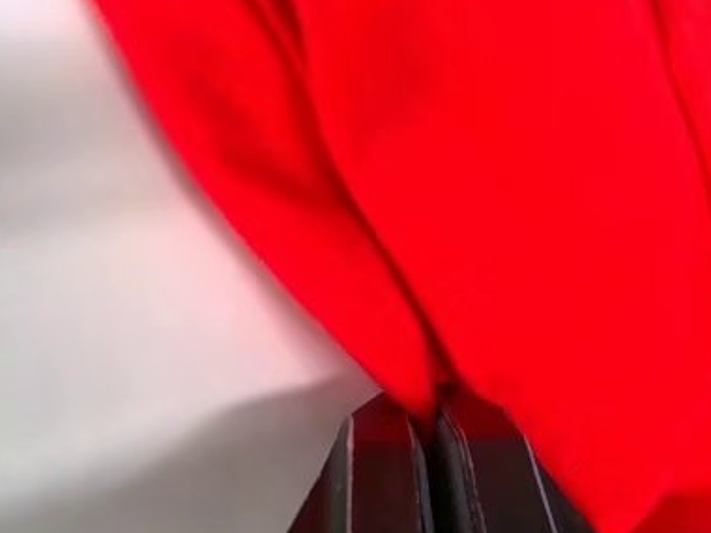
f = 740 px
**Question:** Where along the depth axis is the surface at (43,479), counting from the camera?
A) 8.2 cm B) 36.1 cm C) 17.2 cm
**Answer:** A)

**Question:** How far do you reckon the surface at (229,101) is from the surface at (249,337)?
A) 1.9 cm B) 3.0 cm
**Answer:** B)

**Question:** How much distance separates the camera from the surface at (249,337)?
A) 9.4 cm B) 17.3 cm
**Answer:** A)

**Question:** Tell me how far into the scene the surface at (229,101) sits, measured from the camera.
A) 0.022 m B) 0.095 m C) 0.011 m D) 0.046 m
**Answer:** B)

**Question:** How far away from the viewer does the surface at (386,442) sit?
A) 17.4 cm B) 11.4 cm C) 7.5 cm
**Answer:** C)

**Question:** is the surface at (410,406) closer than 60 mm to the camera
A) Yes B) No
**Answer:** B)

